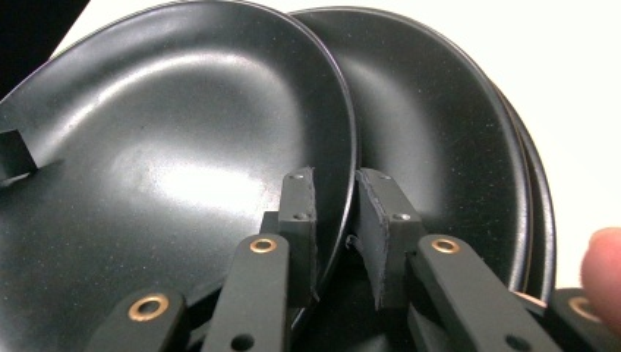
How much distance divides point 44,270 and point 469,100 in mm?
200

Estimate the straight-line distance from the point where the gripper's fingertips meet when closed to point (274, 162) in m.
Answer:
0.041

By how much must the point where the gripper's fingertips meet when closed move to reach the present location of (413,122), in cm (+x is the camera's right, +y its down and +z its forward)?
(3.3, -3.0, 1.4)

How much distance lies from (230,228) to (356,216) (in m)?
0.062

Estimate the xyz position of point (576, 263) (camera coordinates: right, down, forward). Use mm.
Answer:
(87, 28, 103)

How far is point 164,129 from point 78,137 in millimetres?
63

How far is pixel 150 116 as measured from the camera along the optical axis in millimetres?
188

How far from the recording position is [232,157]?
0.156 meters

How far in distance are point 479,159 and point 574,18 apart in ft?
0.329

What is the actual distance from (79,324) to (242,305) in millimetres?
114

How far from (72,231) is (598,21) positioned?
0.877 feet

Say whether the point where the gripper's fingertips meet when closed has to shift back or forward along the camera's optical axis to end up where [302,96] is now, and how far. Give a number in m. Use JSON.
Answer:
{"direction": "forward", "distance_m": 0.036}

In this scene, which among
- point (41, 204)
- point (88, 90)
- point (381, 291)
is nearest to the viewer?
point (381, 291)

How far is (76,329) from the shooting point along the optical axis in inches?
4.87

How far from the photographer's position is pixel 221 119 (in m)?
0.171

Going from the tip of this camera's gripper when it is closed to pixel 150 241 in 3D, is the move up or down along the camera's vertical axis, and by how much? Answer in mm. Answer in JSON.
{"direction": "down", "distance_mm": 21}

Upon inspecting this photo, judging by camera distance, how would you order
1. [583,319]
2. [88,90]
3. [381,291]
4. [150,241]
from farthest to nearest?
[88,90] > [150,241] > [381,291] > [583,319]

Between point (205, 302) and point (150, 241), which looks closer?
point (205, 302)

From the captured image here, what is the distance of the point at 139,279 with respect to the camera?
0.433ft

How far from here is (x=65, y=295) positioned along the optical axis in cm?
13.7

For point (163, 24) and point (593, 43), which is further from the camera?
point (163, 24)

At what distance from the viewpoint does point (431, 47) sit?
0.124 m

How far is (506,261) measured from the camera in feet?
0.296

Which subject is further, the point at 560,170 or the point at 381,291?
the point at 560,170

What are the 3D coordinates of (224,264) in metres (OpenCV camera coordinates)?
(-0.032, 0.034, 0.122)

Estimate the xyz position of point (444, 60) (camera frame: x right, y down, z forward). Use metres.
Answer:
(0.051, -0.044, 0.120)

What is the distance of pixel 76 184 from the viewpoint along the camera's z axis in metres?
0.178
